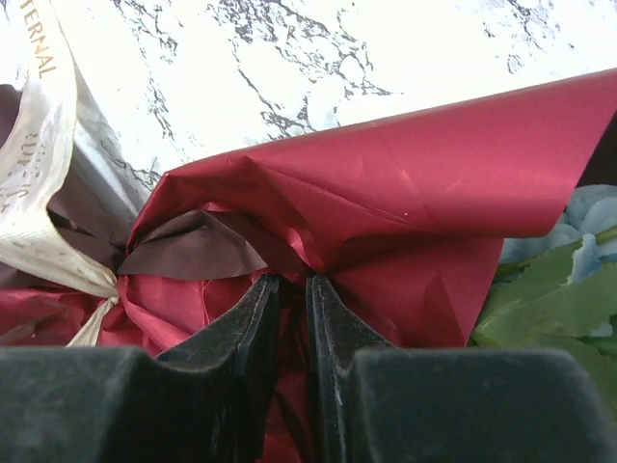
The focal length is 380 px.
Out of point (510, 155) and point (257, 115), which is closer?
point (510, 155)

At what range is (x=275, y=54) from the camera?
16.5cm

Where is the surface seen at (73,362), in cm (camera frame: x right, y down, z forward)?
(-2.1, 1.1, 3.3)

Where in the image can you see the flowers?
(568, 240)

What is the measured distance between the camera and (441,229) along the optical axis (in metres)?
0.098

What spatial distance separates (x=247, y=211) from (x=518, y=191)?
3.50 inches

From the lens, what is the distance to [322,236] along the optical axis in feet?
0.385

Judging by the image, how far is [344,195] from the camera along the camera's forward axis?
104mm

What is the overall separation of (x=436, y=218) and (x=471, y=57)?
0.271 feet

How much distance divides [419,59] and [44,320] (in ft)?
0.609

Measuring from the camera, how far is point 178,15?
177mm

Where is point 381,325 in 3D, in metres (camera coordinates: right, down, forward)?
(0.024, 0.031, 0.130)

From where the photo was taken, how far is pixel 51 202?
0.141 m

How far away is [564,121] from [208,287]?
118mm

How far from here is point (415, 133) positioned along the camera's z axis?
9.7 centimetres

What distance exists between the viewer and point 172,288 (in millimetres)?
143

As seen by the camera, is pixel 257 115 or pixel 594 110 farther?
pixel 257 115

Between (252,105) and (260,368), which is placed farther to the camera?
(252,105)
